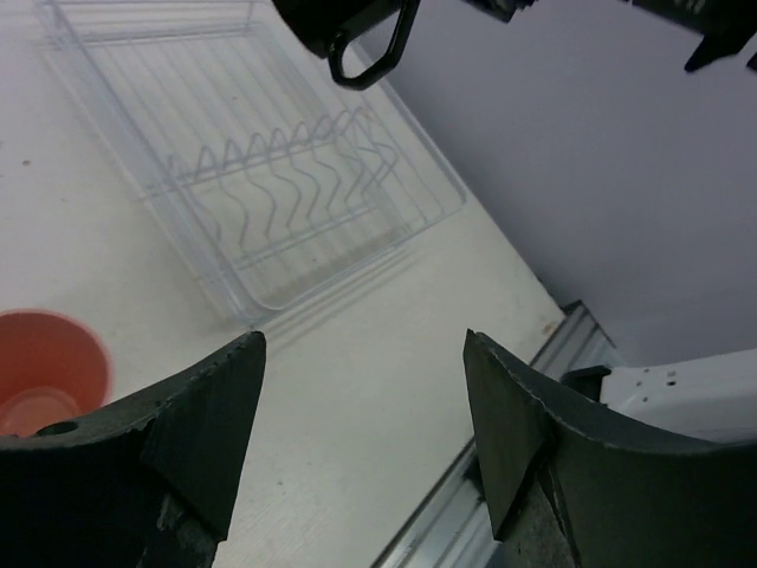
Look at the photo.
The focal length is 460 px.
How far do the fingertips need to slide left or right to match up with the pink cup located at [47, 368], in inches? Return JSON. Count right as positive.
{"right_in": -9.2}

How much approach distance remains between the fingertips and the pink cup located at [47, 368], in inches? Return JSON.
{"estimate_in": 3.8}

